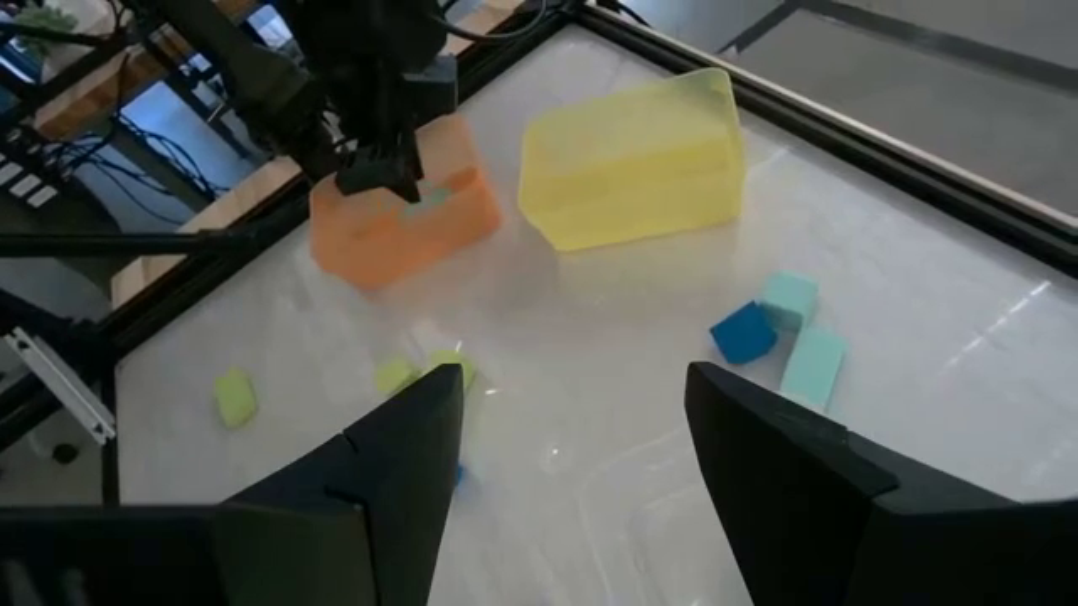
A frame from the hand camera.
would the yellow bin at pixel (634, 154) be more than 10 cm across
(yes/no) Yes.
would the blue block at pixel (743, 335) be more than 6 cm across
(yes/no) No.
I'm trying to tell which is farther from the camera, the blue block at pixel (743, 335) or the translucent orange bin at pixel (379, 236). translucent orange bin
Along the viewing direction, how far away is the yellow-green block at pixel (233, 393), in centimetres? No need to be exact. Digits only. 55
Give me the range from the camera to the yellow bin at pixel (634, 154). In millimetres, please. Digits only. 533
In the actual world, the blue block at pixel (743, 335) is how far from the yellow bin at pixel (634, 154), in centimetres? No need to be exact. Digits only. 23
